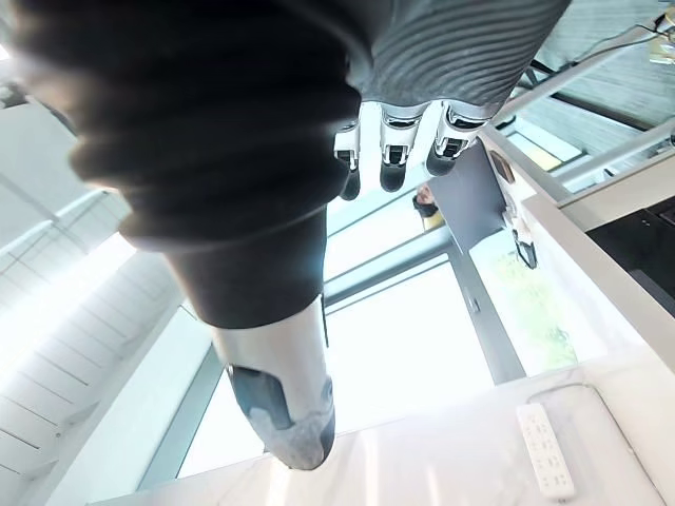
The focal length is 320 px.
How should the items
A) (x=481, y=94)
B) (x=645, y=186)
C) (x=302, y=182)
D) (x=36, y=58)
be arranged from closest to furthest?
(x=36, y=58) < (x=302, y=182) < (x=481, y=94) < (x=645, y=186)

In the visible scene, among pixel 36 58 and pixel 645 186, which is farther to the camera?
pixel 645 186

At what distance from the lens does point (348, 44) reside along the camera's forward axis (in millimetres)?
57

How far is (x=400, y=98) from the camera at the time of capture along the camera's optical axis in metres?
0.102

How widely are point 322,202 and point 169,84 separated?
31 mm

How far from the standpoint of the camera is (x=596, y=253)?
1.810 ft

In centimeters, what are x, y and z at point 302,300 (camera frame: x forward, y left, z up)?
(7.0, 0.6, -0.8)

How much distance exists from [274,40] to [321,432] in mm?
77

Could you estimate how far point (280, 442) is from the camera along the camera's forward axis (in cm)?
7.1

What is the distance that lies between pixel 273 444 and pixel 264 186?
0.186 ft

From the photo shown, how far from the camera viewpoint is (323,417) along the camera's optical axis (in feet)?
0.240

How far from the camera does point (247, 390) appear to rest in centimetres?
6.9

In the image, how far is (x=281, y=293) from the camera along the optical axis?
0.067m

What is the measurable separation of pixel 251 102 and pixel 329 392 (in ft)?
0.210

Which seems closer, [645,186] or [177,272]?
[177,272]

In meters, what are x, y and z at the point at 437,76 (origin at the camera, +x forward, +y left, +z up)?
(0.086, -0.029, 0.051)

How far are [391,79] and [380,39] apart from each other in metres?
0.021

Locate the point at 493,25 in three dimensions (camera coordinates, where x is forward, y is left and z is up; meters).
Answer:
(0.072, -0.037, 0.055)

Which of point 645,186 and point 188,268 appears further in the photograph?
point 645,186

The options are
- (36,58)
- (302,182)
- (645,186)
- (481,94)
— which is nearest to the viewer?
(36,58)

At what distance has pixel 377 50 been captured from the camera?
2.74 inches

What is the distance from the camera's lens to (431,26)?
0.071 metres

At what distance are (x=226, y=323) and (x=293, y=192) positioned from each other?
0.031 meters
